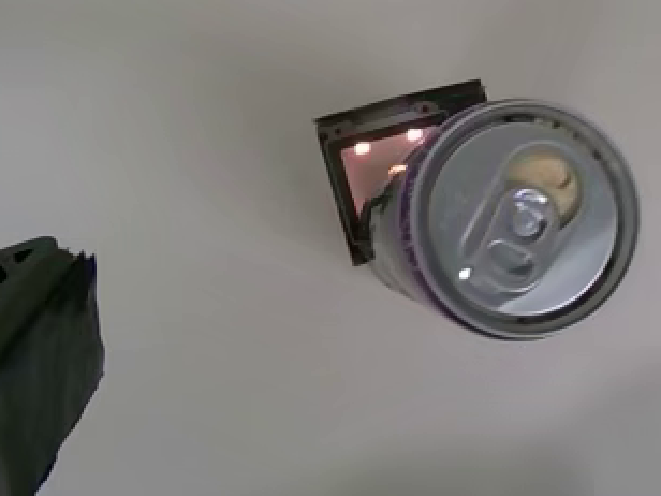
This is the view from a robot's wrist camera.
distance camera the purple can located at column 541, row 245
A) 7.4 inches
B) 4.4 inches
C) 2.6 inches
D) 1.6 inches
A
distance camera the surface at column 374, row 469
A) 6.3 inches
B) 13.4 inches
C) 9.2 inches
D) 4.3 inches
B
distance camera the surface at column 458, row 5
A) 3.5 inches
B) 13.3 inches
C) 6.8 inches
B
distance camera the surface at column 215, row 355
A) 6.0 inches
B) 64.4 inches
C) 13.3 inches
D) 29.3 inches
C
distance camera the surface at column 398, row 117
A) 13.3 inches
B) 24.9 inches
A
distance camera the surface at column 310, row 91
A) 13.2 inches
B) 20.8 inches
A
